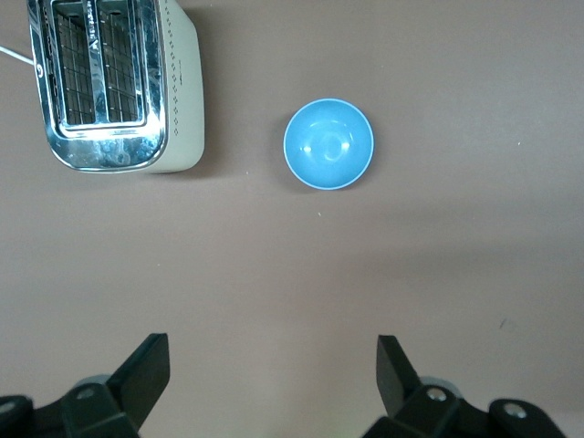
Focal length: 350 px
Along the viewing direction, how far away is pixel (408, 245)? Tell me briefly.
In camera coordinates, pixel (408, 245) has a depth of 60.0 cm.
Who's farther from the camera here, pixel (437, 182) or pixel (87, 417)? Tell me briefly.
Of the two, pixel (437, 182) and pixel (87, 417), the farther is pixel (437, 182).
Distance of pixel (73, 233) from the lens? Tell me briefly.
From where the picture was taken, pixel (73, 233) is about 62.1 cm away.
